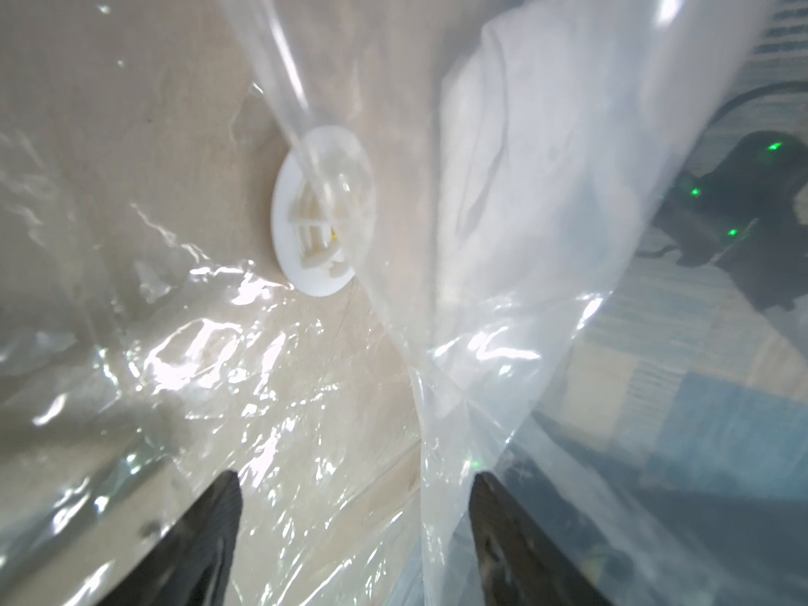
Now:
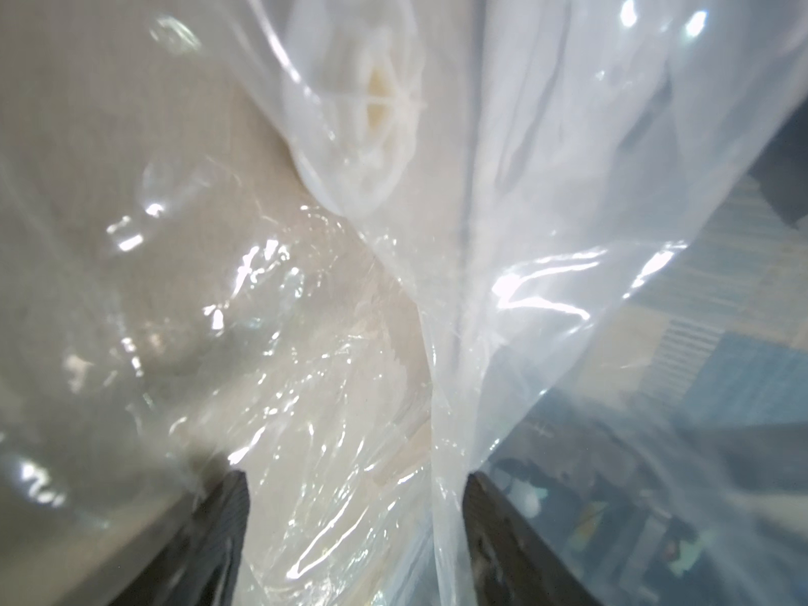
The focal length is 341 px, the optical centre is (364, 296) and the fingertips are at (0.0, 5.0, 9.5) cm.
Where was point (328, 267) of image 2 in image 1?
[304, 332]
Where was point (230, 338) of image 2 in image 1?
[224, 389]
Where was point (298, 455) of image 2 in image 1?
[278, 491]
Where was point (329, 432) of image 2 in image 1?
[306, 470]
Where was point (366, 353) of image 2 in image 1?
[338, 400]
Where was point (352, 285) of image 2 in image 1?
[324, 345]
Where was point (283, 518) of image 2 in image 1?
[266, 555]
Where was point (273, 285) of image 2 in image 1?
[259, 347]
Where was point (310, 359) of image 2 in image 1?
[288, 405]
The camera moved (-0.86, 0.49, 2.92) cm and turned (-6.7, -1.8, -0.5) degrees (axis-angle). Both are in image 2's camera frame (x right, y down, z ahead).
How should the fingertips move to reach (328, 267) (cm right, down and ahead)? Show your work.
Match in image 1: (304, 332)
Lens distortion: small, but non-square pixels can throw off triangulation
Depth by eye ≈ 10.0 cm
Right of the camera = (x − centre x) × depth ÷ focal length = (328 − 364) × 10.0 ÷ 341 = -1.1 cm
Down from the camera = (y − centre y) × depth ÷ focal length = (267 − 296) × 10.0 ÷ 341 = -0.9 cm
From the fingertips = (right, down, depth) − fingertips = (-1.1, -0.9, 10.0) − (0.0, 5.0, 9.5) = (-1.1, -5.9, 0.5) cm
Would the fingertips close on that exact spot? no
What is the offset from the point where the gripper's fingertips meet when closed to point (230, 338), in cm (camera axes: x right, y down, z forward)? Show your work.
Match in image 1: (224, 389)
Lens distortion: small, but non-square pixels can throw off triangulation
Depth by eye ≈ 8.0 cm
Right of the camera = (x − centre x) × depth ÷ focal length = (230 − 364) × 8.0 ÷ 341 = -3.1 cm
Down from the camera = (y − centre y) × depth ÷ focal length = (338 − 296) × 8.0 ÷ 341 = 1.0 cm
From the fingertips = (right, down, depth) − fingertips = (-3.1, 1.0, 8.0) − (0.0, 5.0, 9.5) = (-3.1, -4.0, -1.5) cm
Would the fingertips close on that exact spot? no
